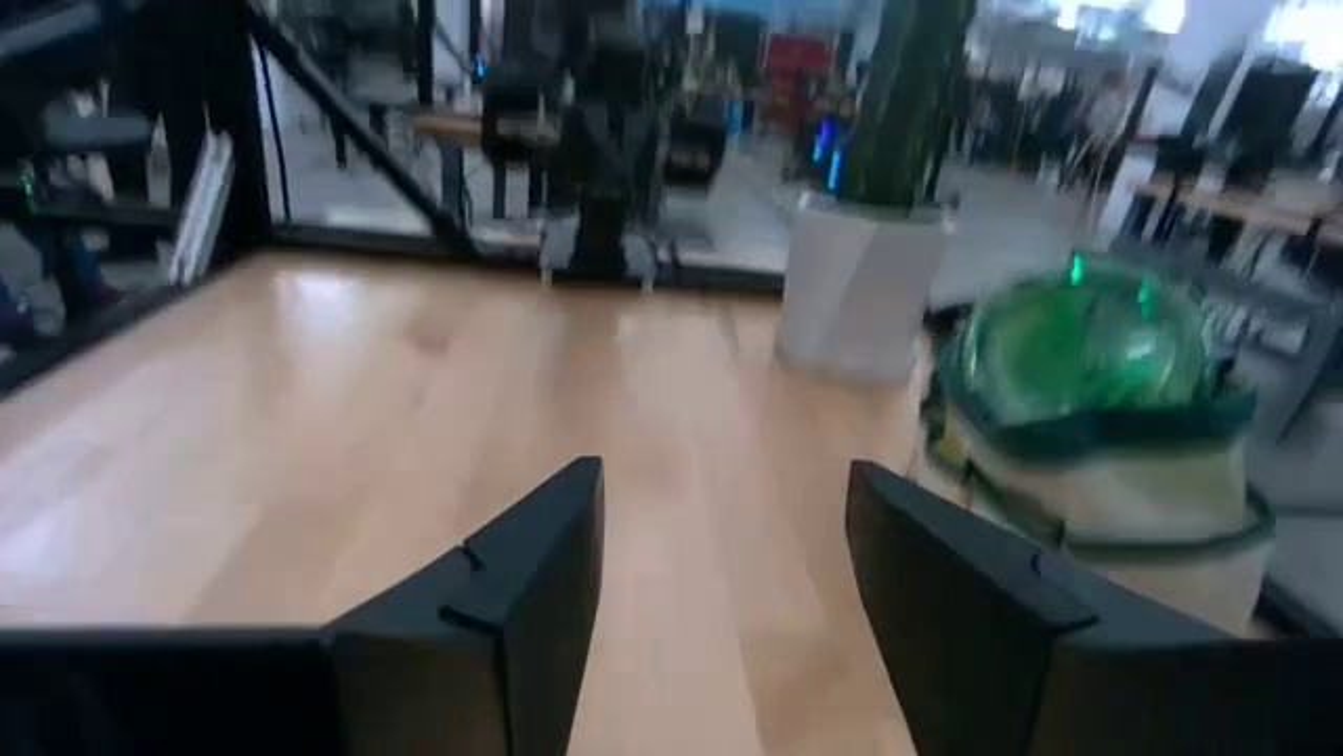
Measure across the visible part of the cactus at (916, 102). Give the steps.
Actual size ≈ 6.9 cm
Opposite edges: (865, 88), (950, 112)
Size in the image = √((950 - 865)² + (112 - 88)²) = 88 px
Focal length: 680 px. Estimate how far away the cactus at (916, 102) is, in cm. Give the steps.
Depth = focal length × actual size / size in the image = 680 × 6.9 / 88 = 53.3 cm
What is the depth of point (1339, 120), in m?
3.086
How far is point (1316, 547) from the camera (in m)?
2.084
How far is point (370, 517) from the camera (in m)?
0.347
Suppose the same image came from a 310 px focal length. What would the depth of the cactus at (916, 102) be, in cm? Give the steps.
Depth = focal length × actual size / size in the image = 310 × 6.9 / 88 = 24.3 cm
